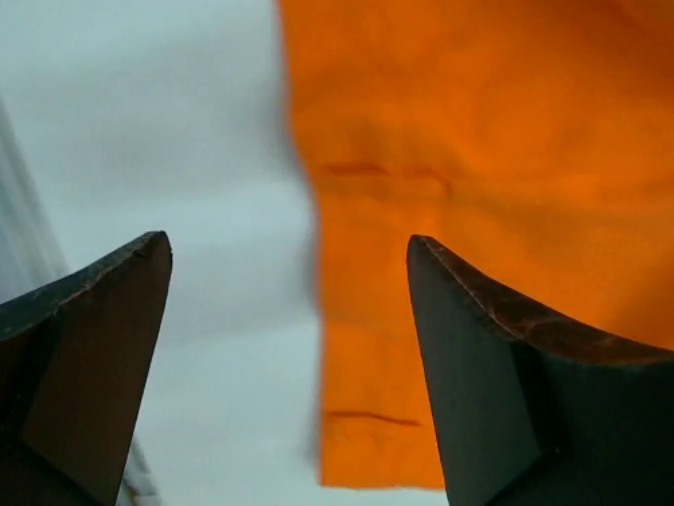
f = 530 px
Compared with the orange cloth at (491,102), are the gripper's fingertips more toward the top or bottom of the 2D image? bottom
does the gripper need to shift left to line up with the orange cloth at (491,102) no
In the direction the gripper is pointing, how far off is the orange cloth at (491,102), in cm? 9 cm
